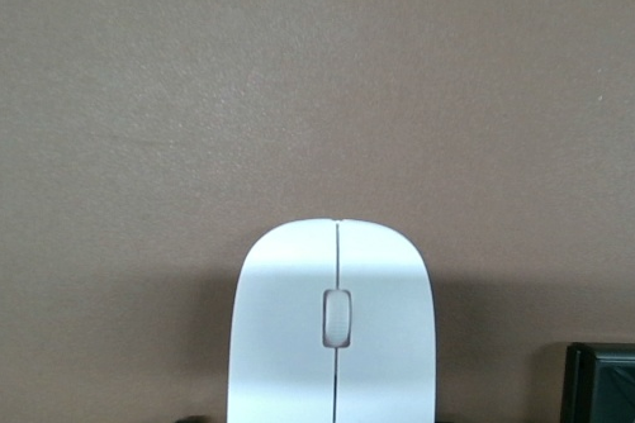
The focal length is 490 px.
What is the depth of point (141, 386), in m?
0.151
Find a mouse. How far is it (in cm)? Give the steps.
Position in the image: (332, 390)
Opposite edges: (228, 386), (435, 386)
Size in the image = 435 - 228 = 207 px
Physical size ≈ 5.8 cm
Depth = focal length * physical size / size in the image = 490 * 5.8 / 207 = 13.7 cm
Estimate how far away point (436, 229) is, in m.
0.155
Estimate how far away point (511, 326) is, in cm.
16.1
